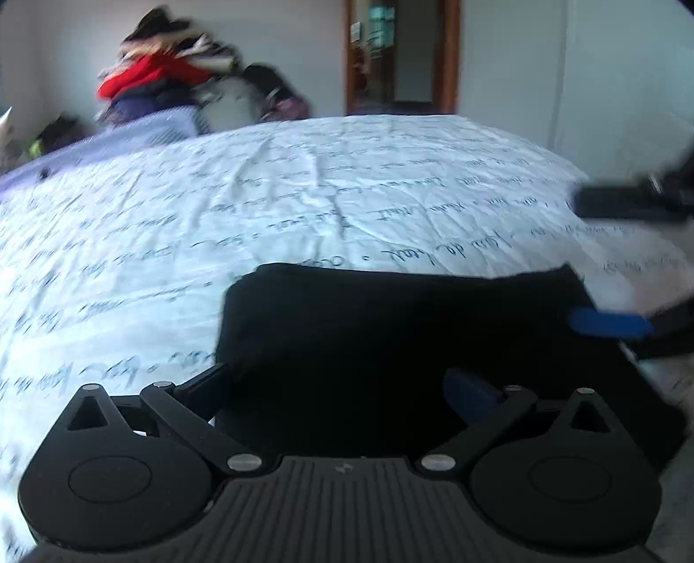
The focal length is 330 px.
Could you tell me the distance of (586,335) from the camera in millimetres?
161

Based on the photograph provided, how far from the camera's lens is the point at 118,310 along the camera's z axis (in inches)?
7.60

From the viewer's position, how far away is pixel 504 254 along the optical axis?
23.4cm

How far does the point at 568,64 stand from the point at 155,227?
1036mm

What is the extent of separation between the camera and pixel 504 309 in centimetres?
17.4

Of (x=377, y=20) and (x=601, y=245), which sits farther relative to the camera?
(x=377, y=20)

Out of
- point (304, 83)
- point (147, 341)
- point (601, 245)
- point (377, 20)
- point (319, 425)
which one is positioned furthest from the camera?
point (377, 20)

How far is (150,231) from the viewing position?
0.899ft

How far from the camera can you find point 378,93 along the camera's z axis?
345.3cm

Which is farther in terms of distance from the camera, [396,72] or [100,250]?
[396,72]

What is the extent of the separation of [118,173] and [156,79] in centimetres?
147.1

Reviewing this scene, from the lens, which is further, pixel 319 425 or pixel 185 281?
pixel 185 281

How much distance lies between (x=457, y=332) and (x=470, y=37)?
1551mm

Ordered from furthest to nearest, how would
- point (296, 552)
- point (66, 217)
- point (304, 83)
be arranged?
point (304, 83) > point (66, 217) > point (296, 552)

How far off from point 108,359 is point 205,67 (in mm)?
2167

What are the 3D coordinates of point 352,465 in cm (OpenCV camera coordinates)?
(0.1, 3.8, 6.1)

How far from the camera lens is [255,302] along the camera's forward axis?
0.622 ft

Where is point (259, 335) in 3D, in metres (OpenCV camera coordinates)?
(-0.046, 0.029, 0.170)

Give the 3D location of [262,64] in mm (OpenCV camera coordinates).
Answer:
(-612, -1594, 1972)

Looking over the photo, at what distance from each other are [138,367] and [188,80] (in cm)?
203.0

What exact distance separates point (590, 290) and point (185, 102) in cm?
204.8

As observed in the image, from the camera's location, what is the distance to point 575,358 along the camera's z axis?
150 mm

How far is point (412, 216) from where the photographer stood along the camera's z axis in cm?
27.8
